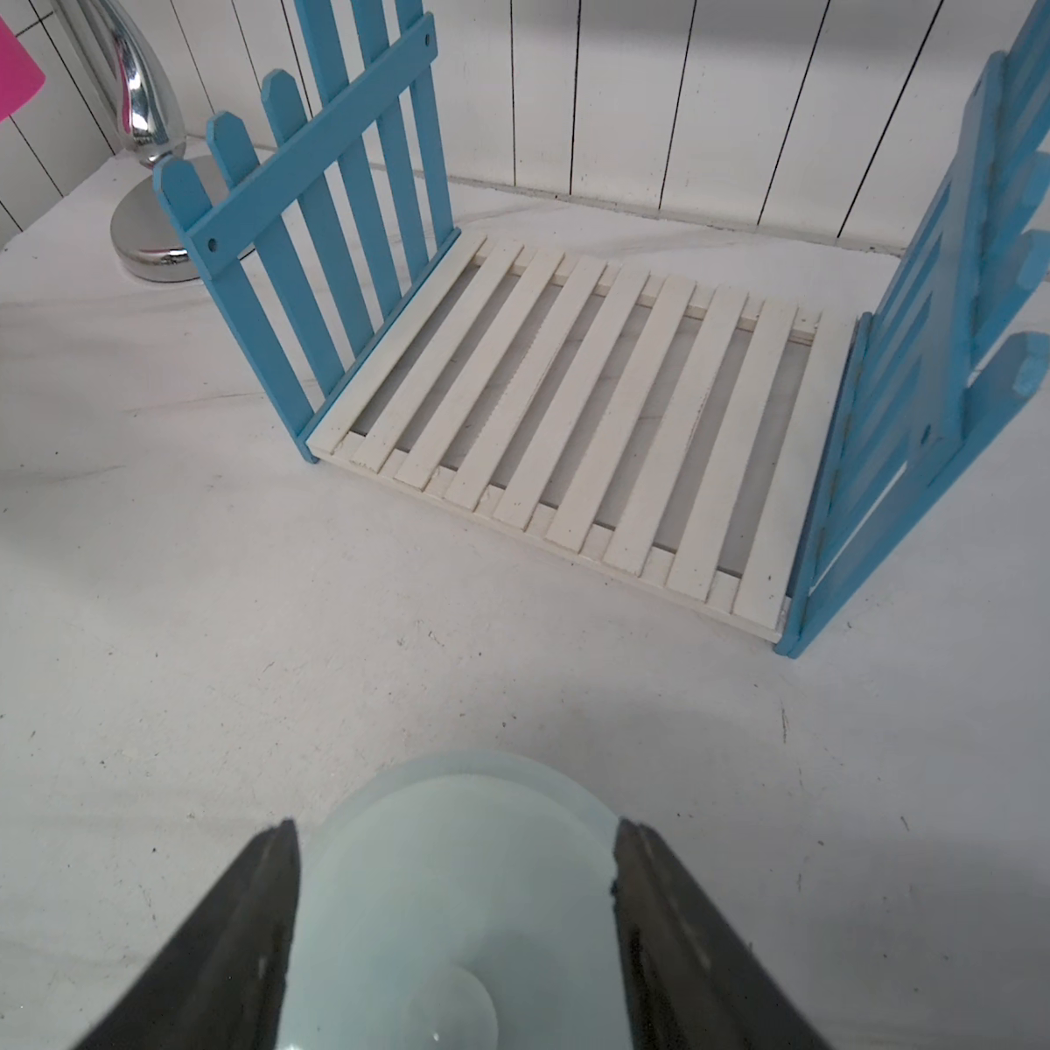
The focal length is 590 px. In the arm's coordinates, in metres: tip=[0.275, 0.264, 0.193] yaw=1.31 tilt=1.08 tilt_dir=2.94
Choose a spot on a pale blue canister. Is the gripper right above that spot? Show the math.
Pale blue canister: at (458, 872)
Going straight down, the gripper lands at: (486, 897)
Gap right in the picture ≈ -0.008 m
Gap up in the picture ≈ 0.005 m
Picture right, in the arm's axes = (cos(yaw), sin(yaw)) = (cos(1.31), sin(1.31)) = (0.258, 0.966)
Picture up, in the arm's axes = (-sin(yaw), cos(yaw)) = (-0.966, 0.258)
Move = gap right × picture right + gap up × picture up = -0.008 × (0.258, 0.966) + 0.005 × (-0.966, 0.258) = (-0.007, -0.006) m
Goal = tip + move = (0.275, 0.264) + (-0.007, -0.006) = (0.268, 0.258) m
Distance to move = √((-0.007)² + (-0.006)²) = 0.009 m
Lined up (within 0.02 m)? 0.009 < 0.02, so yes
